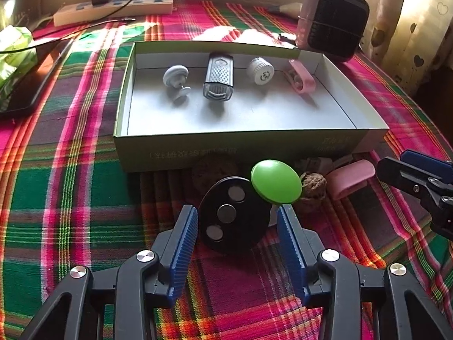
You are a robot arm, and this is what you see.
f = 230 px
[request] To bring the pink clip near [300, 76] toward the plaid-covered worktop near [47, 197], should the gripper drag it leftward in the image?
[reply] yes
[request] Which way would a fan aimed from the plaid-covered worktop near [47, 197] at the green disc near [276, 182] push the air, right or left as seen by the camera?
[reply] right
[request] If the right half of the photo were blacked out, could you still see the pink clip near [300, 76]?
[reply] no
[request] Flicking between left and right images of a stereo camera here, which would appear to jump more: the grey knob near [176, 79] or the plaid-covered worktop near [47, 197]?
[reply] the plaid-covered worktop
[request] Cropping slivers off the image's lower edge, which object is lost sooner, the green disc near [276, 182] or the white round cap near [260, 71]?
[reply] the green disc
